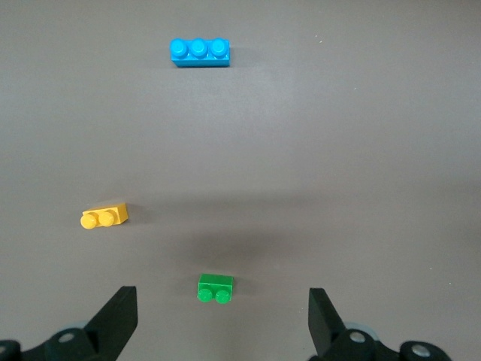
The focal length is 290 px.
1. Tell me the move, in the camera's own directions (left/right, up/down, forward/back), that brings the green brick at (214, 286) to where the blue brick at (198, 52) is. In centimetres, please.
left 1.9, then up 39.5, then back 7.5
2. Which vertical direction in the frame gets the yellow block at (113, 214) over to the blue brick at (198, 52)?
up
3. Would a person carrying the yellow block at (113, 214) over to the green brick at (214, 286) have to move it toward the right or the left side of the photo?
right
4. Can you tell me whether moving the gripper 17 cm forward would bring its fingertips beyond the yellow block at (113, 214)? True or false?
False
